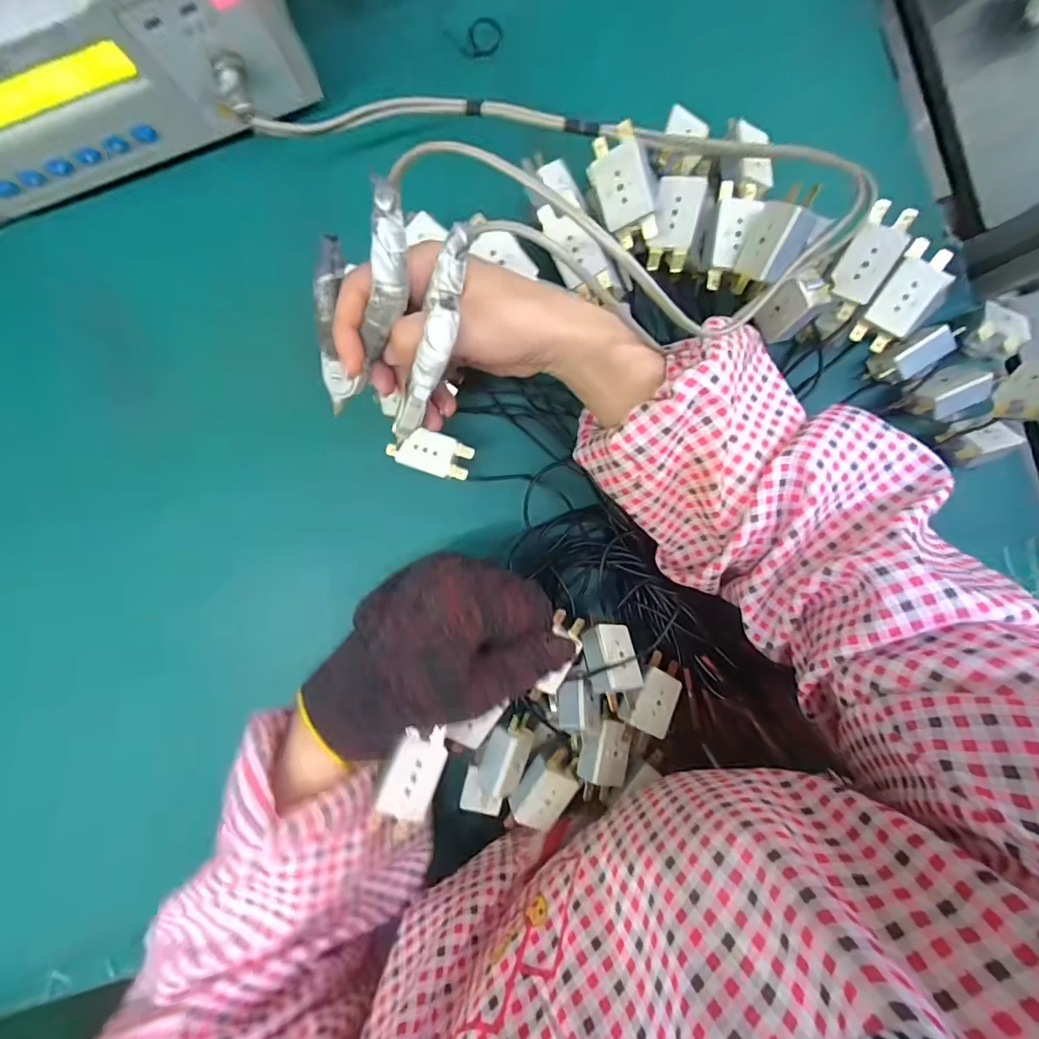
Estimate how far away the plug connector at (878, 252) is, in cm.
28.3
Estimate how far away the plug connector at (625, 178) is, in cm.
27.5
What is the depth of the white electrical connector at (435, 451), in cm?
32.4
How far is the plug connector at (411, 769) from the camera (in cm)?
26.3
